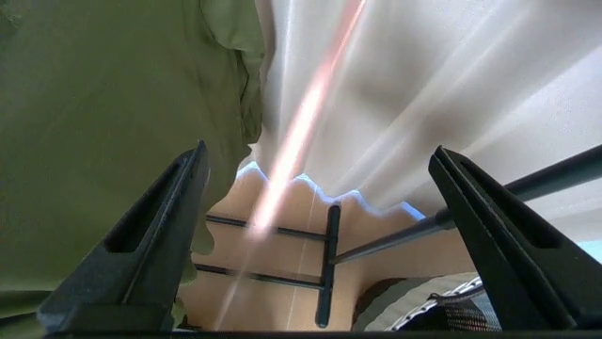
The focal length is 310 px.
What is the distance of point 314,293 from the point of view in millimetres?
1001

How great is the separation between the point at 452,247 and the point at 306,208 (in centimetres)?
55.5

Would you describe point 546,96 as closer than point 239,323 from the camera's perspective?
Yes

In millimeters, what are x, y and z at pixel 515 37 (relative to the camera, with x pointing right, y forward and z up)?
(262, 367, 161)

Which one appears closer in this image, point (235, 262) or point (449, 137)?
point (449, 137)

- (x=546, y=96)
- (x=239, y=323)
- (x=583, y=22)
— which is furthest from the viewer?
(x=239, y=323)

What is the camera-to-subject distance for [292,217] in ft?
3.466

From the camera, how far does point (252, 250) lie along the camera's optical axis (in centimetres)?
101.0

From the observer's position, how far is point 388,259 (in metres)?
1.072

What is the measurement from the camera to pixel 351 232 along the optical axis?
3.512ft

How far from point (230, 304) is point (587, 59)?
0.992 meters

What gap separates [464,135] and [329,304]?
2.233 feet

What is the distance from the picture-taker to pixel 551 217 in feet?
2.856

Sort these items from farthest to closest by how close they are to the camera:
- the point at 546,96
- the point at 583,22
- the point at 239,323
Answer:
the point at 239,323
the point at 546,96
the point at 583,22

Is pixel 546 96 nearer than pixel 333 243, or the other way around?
pixel 546 96

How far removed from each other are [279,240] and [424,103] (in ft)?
2.218

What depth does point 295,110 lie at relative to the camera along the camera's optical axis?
638 millimetres

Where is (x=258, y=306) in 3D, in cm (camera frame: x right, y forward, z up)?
(-13.3, 97.0, -43.3)

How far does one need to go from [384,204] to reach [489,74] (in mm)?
662

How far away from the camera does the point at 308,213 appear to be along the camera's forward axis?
1.070 m

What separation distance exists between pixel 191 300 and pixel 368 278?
22.91 inches

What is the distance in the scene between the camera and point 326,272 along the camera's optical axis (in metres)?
1.016

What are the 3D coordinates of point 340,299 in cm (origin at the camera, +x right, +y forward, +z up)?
(13.6, 101.3, -43.0)
